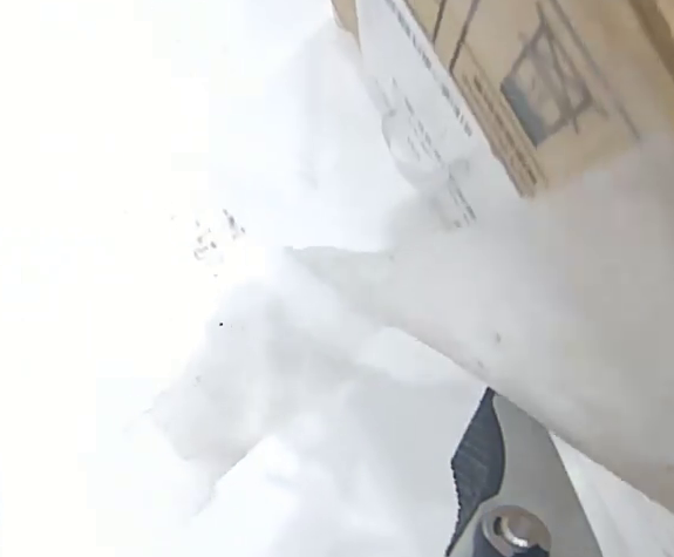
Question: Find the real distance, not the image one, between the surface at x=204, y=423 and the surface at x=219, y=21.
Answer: around 16.2 cm

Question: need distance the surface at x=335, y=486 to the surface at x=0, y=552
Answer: around 17.1 cm

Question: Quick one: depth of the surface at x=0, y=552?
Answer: around 23.5 cm

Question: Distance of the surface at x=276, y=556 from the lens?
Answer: around 22.8 cm

